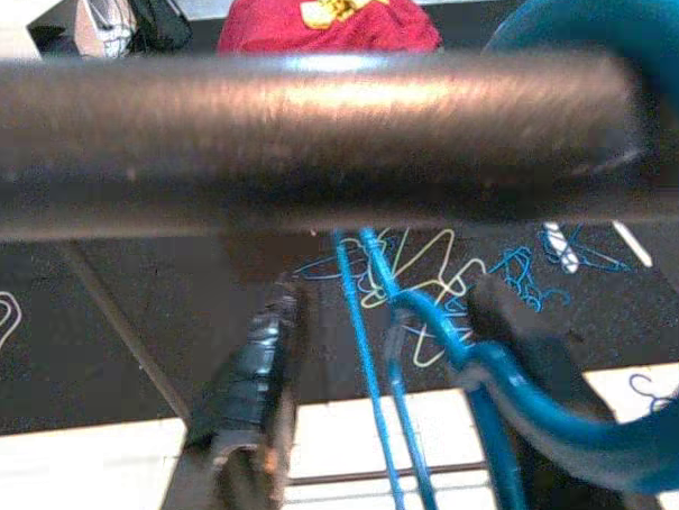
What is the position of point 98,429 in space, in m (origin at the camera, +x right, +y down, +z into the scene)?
(-0.495, 0.358, 0.943)

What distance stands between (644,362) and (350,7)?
3.664ft

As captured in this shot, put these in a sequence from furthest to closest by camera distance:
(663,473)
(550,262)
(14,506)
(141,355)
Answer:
(550,262), (14,506), (141,355), (663,473)

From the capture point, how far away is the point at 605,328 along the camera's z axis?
1.05 m

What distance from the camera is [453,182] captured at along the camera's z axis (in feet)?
0.29

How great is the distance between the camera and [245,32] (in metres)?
1.23

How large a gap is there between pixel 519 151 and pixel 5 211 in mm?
113

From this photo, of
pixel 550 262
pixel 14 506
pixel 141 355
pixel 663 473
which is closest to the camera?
pixel 663 473

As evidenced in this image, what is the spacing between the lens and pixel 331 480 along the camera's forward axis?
83.7 centimetres

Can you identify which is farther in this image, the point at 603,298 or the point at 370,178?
the point at 603,298

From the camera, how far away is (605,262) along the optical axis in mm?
1198

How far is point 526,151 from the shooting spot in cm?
9.4

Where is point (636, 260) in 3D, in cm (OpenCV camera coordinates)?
(78.2, 1.3, 120.1)

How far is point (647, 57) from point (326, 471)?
88.6 cm

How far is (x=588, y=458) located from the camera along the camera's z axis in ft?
0.23

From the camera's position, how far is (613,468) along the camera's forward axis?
0.07m

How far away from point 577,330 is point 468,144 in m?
1.11

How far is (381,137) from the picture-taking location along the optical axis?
87mm

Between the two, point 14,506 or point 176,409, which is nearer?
point 176,409

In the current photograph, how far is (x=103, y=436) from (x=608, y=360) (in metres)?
1.08

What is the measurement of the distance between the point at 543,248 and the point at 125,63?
1.28m

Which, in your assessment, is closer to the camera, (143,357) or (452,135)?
(452,135)

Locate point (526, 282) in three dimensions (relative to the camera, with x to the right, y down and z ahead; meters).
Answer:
(0.473, 0.070, 1.156)
